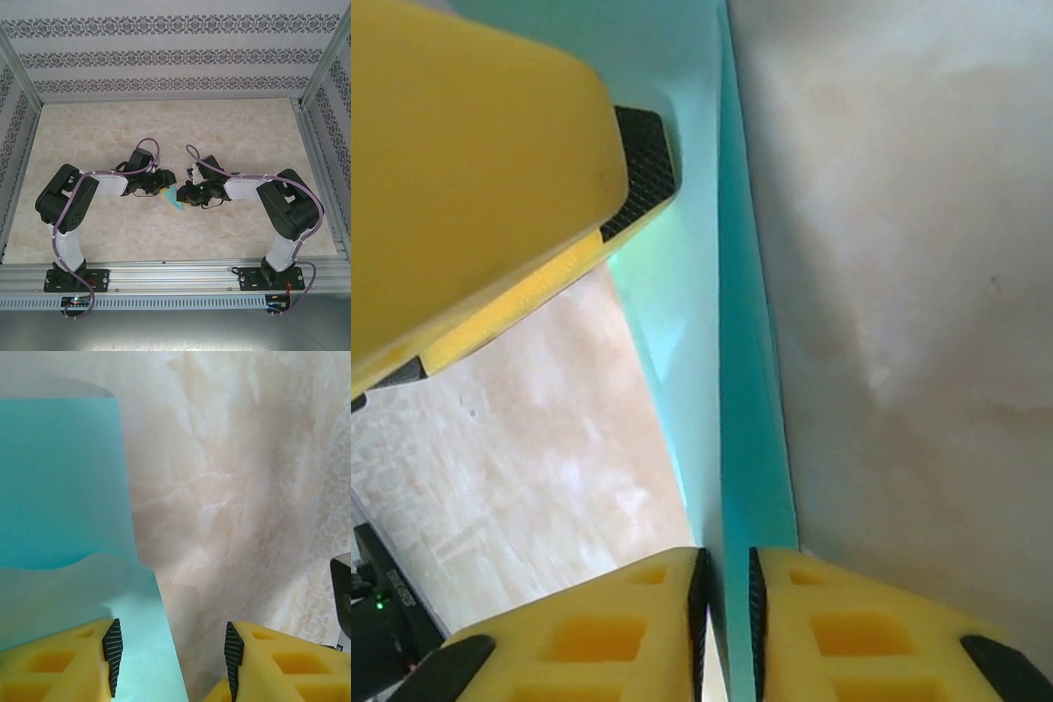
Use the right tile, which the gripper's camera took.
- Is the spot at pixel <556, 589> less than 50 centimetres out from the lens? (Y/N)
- Y
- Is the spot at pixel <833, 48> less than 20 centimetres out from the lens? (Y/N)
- Y
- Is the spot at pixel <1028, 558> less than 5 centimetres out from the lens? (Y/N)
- N
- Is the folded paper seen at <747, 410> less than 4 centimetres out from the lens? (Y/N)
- N
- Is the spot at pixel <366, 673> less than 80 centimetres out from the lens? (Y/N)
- Y
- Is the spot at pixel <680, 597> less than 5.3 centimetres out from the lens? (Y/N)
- N
